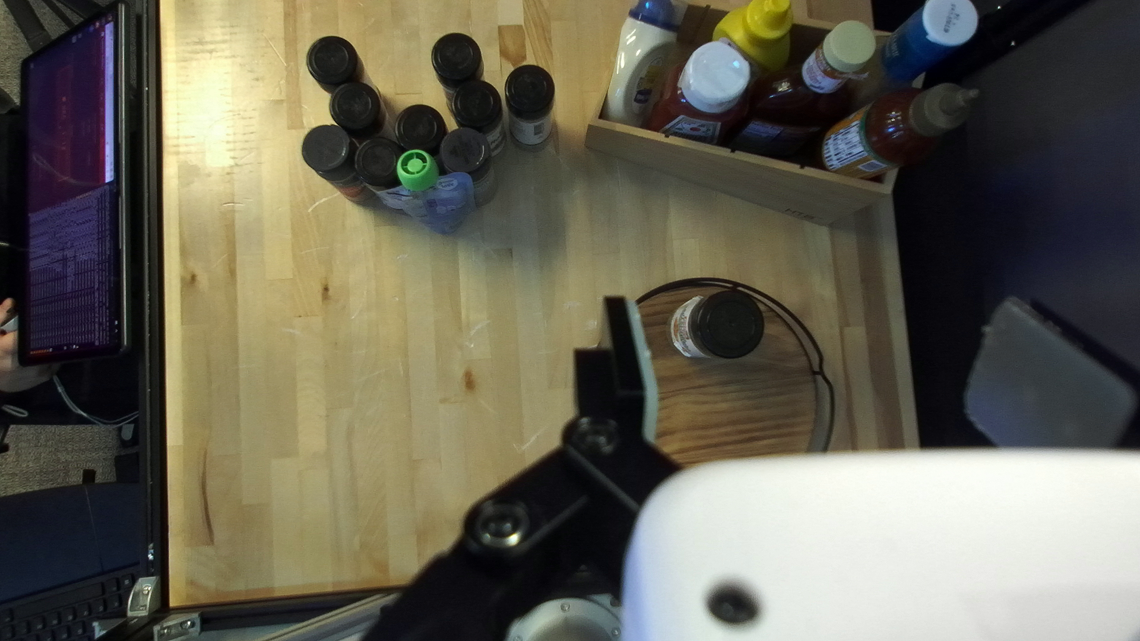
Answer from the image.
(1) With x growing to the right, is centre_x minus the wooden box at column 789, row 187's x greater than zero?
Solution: No.
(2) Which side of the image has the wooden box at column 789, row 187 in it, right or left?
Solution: Right.
